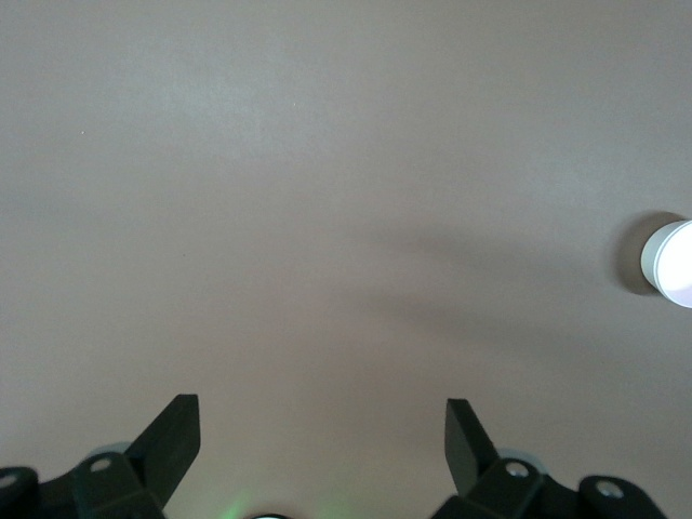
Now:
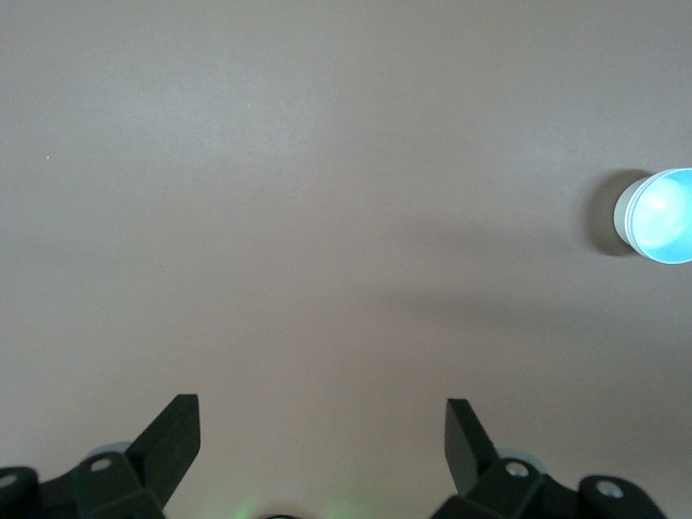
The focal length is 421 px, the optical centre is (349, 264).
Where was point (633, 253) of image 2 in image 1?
[656, 294]
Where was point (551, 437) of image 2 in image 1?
[552, 465]
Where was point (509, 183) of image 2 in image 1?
[544, 211]
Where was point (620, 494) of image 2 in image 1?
on the gripper
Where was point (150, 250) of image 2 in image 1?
[176, 237]
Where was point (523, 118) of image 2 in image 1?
[566, 149]
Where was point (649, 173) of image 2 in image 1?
[683, 218]
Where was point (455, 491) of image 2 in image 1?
on the gripper
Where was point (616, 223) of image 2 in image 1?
[643, 263]
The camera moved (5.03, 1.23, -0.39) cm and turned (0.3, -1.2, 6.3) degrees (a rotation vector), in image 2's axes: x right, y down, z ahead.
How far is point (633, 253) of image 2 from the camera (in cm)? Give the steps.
Match in image 1: (656, 294)
Lens distortion: small
With the camera's turn undone = (656, 294) rotated by (-0.3, 1.2, -6.3) degrees = (671, 262)
Shift in x = 671 − 633 = 38 px
Pixels from centre = 671 − 349 = 322 px
Depth = (focal length × move right − pixels from centre × move ahead) ÷ shift = (421 × 5.03 − 322 × (-0.39)) ÷ 38 = (2117.63 − (-125.58)) ÷ 38 = 2243.21 ÷ 38 = 59.0 cm
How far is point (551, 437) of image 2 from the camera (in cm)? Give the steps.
Match in image 1: (552, 465)
Lens distortion: small
With the camera's turn undone = (552, 465) rotated by (-0.3, 1.2, -6.3) degrees = (585, 446)
Shift in x = 585 − 551 = 34 px
Pixels from centre = 585 − 349 = 236 px
Depth = (focal length × move right − pixels from centre × move ahead) ÷ shift = (421 × 5.03 − 236 × (-0.39)) ÷ 34 = (2117.63 − (-92.04)) ÷ 34 = 2209.67 ÷ 34 = 65.0 cm
